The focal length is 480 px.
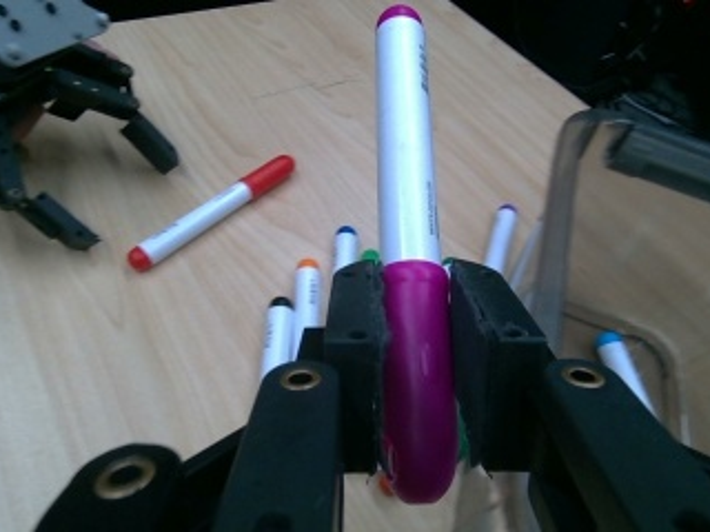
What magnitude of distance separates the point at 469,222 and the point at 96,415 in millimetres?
269

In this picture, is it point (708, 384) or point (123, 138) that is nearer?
point (708, 384)

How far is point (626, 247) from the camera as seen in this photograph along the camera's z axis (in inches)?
11.74

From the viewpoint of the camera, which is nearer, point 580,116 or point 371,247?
point 580,116

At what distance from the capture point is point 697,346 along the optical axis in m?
0.321

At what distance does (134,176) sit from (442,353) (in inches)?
12.55

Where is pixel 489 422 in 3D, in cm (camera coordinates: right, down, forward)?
(2.0, 2.4, 7.2)

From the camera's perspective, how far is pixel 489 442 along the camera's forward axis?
0.073 meters

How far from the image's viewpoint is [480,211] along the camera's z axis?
373mm

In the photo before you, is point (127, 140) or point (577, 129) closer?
point (577, 129)

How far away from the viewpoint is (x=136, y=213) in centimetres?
32.7

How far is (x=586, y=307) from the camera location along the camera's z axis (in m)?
0.329

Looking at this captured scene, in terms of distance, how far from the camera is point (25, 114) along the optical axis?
301mm

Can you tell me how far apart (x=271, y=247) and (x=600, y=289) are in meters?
0.234

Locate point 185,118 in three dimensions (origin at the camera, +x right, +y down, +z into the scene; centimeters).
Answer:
(-13.5, -11.8, 39.0)

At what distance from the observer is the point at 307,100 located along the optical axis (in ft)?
1.403

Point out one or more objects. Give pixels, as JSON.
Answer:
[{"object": "purple marker", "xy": [407, 167]}]
